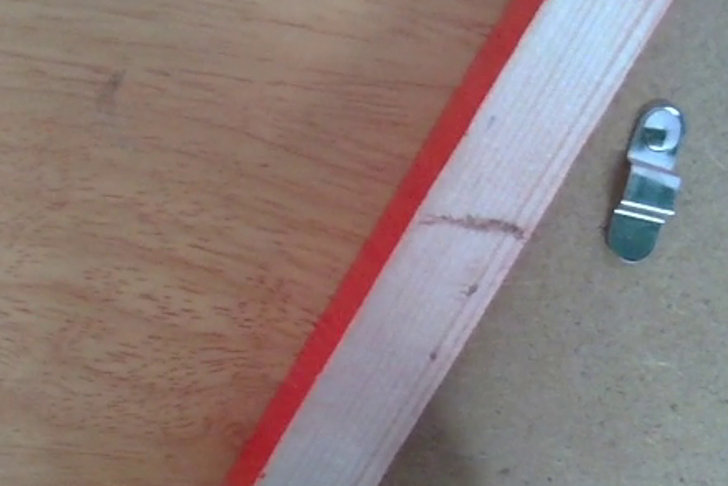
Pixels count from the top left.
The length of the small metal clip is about 2.5 centimeters.
